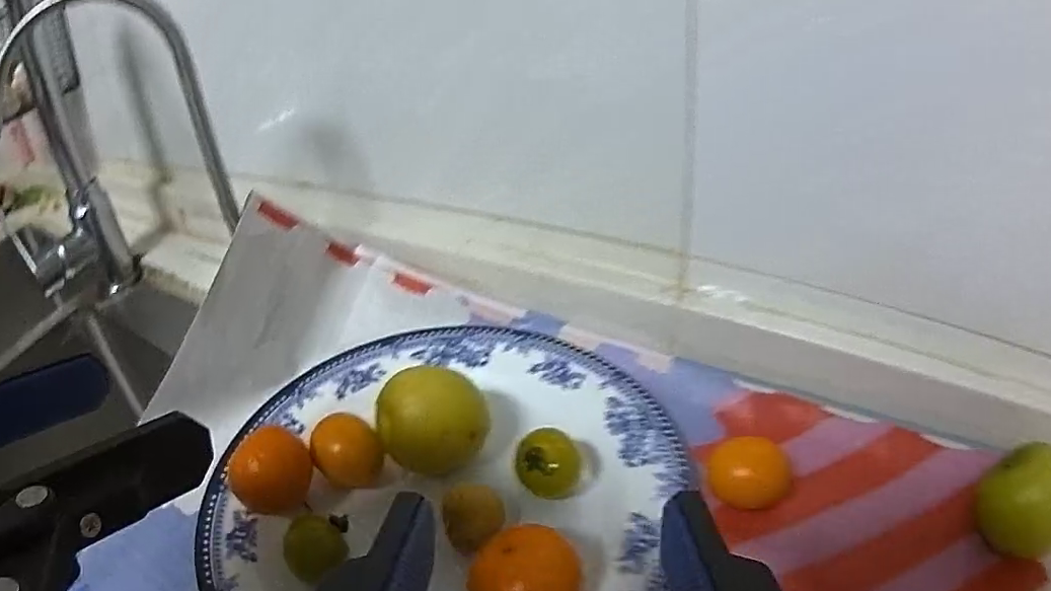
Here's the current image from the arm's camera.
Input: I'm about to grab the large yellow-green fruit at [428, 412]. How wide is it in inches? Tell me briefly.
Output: roughly 1.9 in
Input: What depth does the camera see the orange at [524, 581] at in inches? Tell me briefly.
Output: About 7.9 in from the camera.
